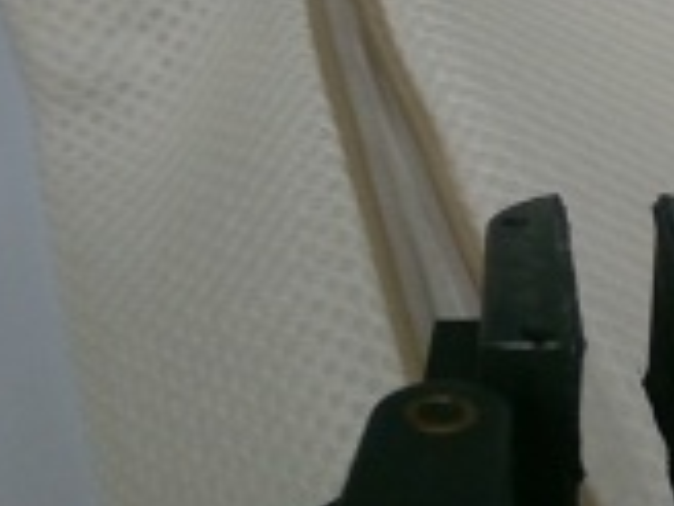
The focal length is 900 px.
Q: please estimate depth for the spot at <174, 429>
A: 17.5 centimetres.
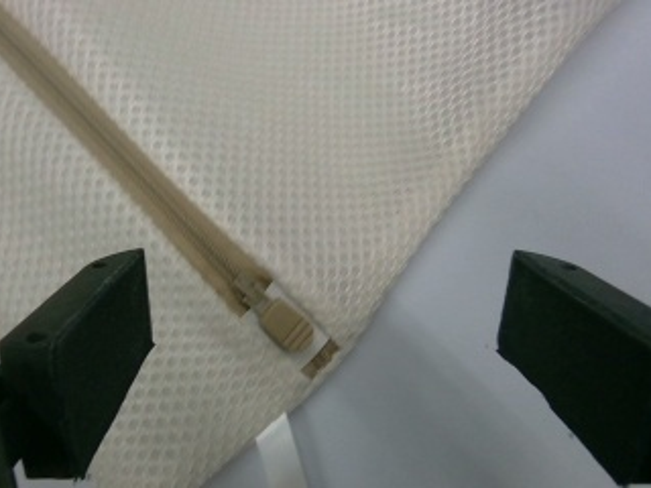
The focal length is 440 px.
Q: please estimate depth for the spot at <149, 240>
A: 13.7 centimetres.
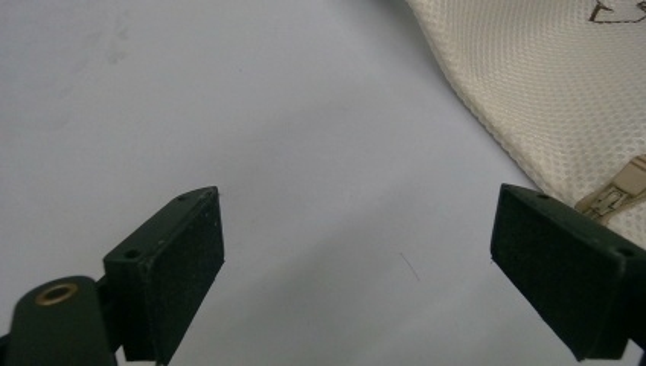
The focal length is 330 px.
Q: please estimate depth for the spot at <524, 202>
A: 8.3 centimetres.
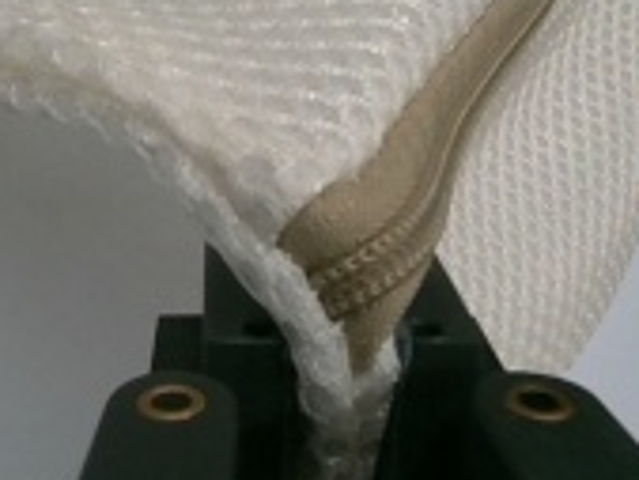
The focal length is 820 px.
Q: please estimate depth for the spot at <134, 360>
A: 13.3 centimetres.
